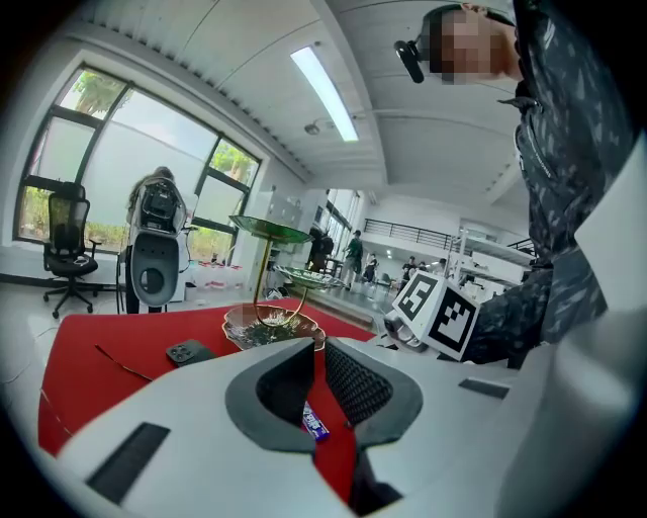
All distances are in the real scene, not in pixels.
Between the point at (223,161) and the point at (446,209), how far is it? ~614.9 centimeters
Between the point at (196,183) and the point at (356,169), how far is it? ~289.5 centimeters
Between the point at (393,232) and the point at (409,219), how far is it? ~66.2 centimeters
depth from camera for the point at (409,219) About 430.7 centimeters.
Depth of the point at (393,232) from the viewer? It's 451.8 centimeters away.
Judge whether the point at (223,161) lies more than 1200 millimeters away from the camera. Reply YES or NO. YES
